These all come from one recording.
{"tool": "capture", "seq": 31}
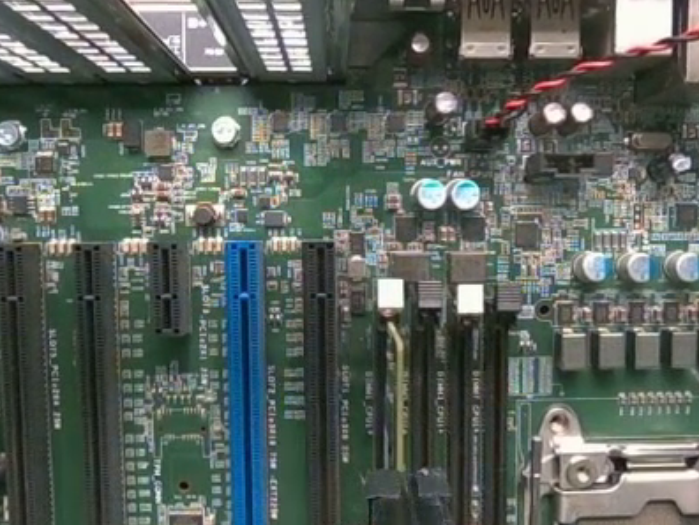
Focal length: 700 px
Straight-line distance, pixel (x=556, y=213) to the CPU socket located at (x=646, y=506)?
Close to 0.089 m.
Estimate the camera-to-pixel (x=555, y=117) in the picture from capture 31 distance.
The depth is 0.185 m.
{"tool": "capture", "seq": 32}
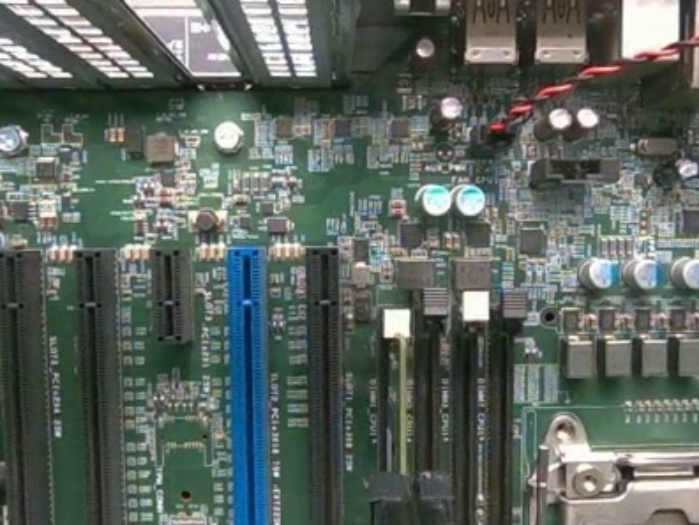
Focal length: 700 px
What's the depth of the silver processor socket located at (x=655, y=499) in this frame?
0.192 m from the camera.
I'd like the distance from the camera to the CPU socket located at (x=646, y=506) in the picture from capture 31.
The camera is 0.198 m from the CPU socket located at (x=646, y=506) in the picture from capture 31.
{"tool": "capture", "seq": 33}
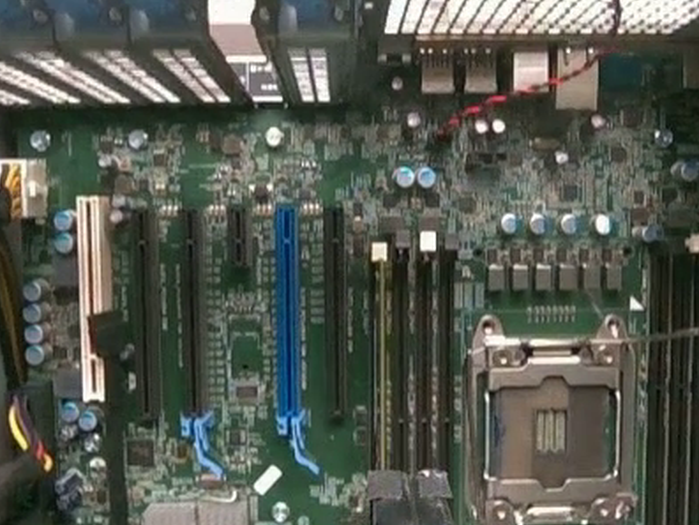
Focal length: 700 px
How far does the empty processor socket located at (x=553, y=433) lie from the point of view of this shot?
I'd say 0.310 m.
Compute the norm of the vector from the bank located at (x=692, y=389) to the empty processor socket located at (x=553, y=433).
About 0.066 m, straight-line.
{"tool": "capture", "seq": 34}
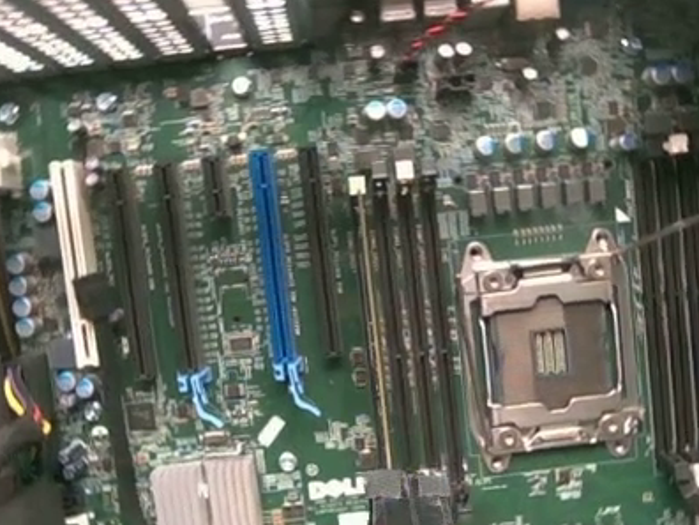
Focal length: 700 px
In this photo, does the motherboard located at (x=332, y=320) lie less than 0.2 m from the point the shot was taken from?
No.
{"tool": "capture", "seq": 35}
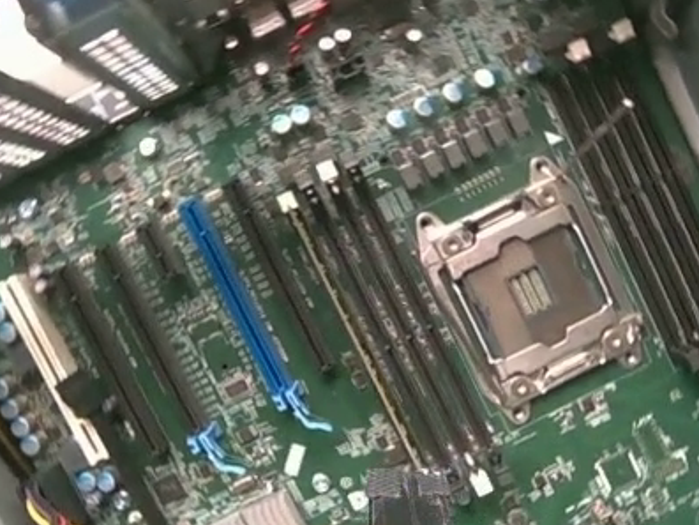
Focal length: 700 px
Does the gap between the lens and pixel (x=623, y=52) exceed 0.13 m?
Yes.
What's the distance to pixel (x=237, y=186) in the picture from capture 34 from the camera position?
Maybe 0.306 m.
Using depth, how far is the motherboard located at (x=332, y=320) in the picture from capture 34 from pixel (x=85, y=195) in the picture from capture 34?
Just about 0.119 m.
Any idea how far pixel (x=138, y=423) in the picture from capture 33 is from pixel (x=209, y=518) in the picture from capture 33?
It comes to 0.053 m.
